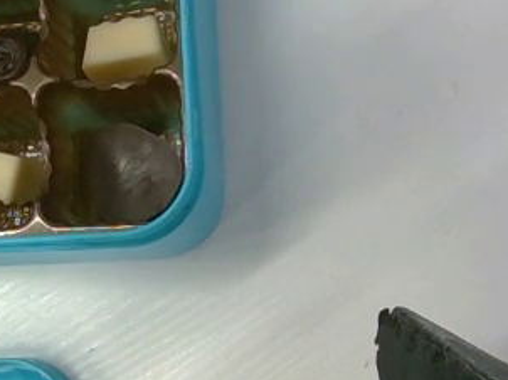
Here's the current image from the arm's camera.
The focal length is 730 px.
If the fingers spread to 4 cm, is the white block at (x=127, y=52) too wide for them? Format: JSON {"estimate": false}
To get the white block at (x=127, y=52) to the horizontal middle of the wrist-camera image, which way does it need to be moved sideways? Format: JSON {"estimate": "right"}
